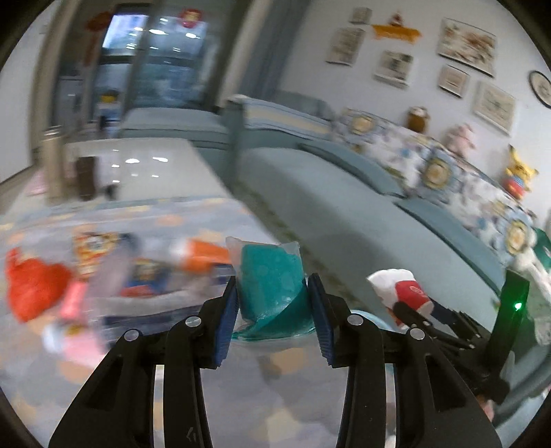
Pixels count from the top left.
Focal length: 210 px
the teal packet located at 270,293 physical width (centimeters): 3.6
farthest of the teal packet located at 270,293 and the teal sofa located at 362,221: teal sofa
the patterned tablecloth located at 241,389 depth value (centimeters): 18.6
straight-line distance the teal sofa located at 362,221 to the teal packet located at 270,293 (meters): 0.609
